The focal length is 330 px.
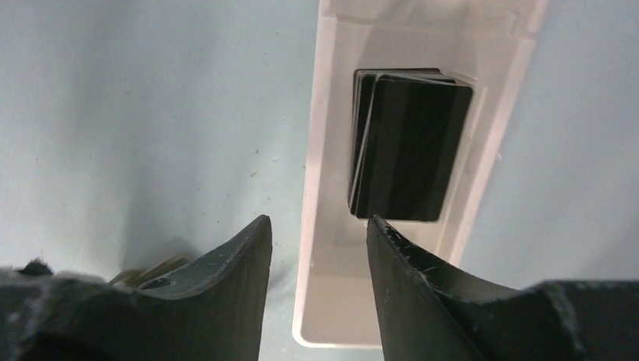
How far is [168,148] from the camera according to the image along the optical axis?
22.3cm

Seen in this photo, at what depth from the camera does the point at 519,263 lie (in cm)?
28.0

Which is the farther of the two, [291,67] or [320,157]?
[320,157]

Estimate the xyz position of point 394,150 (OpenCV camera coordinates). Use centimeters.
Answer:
(4.3, -1.7, 19.0)

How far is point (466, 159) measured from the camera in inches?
9.18

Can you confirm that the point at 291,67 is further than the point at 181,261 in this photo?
No

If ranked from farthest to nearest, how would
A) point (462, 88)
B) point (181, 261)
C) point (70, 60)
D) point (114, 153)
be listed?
point (181, 261) > point (114, 153) > point (70, 60) > point (462, 88)

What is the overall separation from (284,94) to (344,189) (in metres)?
0.079

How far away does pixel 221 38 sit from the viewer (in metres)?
0.195

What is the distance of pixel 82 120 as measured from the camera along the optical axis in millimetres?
213

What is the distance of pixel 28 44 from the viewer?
7.57 inches

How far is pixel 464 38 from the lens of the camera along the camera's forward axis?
201 mm

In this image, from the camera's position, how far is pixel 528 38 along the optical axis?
0.664 feet

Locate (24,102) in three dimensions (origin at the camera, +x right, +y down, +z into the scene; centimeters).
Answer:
(-18.5, -4.9, 20.6)

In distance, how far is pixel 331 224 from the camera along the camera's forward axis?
0.832 ft

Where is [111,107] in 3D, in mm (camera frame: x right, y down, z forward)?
(-133, -47, 210)

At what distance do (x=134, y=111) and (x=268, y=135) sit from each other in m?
0.087

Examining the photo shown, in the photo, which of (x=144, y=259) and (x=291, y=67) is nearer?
(x=291, y=67)

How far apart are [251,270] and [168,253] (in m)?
0.189

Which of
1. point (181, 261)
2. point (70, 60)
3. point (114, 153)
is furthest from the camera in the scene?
point (181, 261)

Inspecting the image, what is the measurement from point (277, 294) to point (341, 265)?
62 mm

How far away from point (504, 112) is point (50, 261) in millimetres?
359

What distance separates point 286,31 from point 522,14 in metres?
0.142
